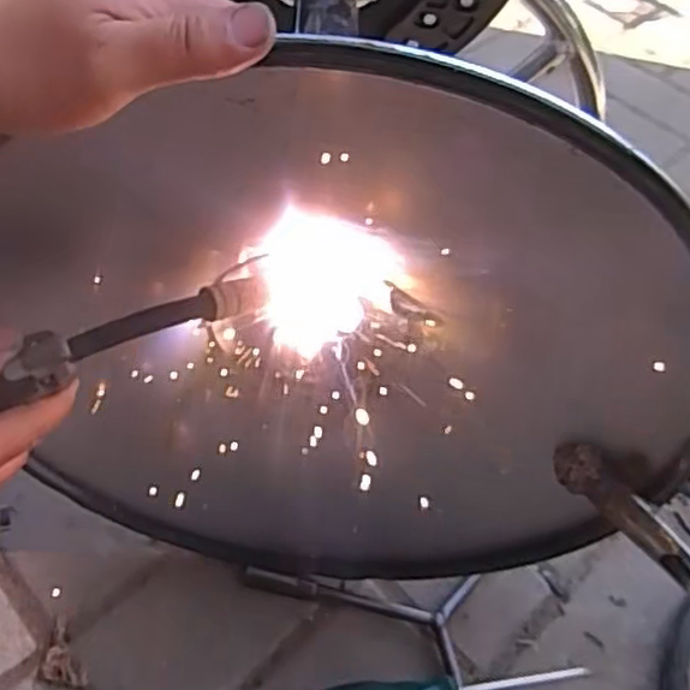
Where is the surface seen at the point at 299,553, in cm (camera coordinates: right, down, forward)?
(-3.4, 14.3, 55.8)

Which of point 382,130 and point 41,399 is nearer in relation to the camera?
point 382,130

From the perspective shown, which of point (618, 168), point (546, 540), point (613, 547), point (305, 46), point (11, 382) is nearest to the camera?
point (305, 46)

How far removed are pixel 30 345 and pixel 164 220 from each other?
88 mm

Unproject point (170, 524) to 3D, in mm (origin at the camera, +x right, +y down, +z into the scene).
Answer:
(-123, 124, 543)

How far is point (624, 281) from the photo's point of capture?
34.0 centimetres

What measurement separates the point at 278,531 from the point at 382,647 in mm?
100

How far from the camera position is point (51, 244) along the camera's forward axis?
0.372 metres

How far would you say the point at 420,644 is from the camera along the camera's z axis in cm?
55.5

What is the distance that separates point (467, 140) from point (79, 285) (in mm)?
210

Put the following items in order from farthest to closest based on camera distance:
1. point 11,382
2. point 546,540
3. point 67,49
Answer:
point 546,540
point 11,382
point 67,49

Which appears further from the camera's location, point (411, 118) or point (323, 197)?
point (323, 197)

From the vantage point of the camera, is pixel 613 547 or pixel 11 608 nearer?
pixel 11 608

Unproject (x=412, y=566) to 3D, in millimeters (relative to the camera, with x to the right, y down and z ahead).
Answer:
(43, 147, 551)

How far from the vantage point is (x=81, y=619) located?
0.520 m

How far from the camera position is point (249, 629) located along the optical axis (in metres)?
0.541

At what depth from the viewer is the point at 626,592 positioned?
24.03 inches

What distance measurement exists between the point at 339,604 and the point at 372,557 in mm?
40

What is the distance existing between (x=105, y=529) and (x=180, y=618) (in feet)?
0.266

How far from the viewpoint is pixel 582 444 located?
0.441 metres

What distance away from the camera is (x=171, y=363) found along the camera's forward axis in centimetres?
45.3

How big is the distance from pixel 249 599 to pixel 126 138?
342 mm

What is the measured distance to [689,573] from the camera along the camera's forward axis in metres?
0.453
